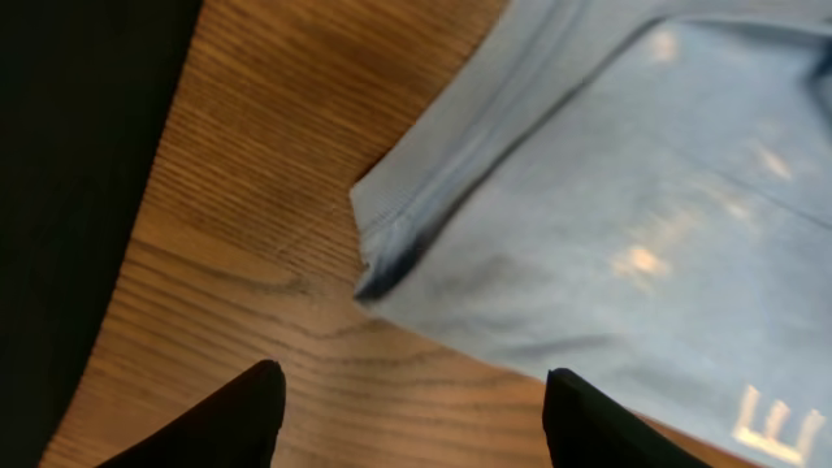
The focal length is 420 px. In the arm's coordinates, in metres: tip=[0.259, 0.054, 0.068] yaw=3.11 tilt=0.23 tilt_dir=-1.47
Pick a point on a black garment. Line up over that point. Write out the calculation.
Black garment: at (91, 51)
Going straight down, the gripper lands at: (421, 276)
Gap right in the picture ≈ -0.116 m
Gap up in the picture ≈ 0.082 m
Picture right, in the arm's axes = (cos(yaw), sin(yaw)) = (cos(3.11), sin(3.11)) = (-1.000, 0.032)
Picture up, in the arm's axes = (-sin(yaw), cos(yaw)) = (-0.032, -1.000)
Move = gap right * picture right + gap up * picture up = -0.116 * (-1.000, 0.032) + 0.082 * (-0.032, -1.000) = (0.113, -0.086) m
New position = tip + move = (0.259, 0.054) + (0.113, -0.086) = (0.372, -0.032) m
Distance to move = sqrt(0.113^2 + (-0.086)^2) = 0.142 m
Lined up before the move (within 0.02 m)? 0.142 >= 0.02, so no
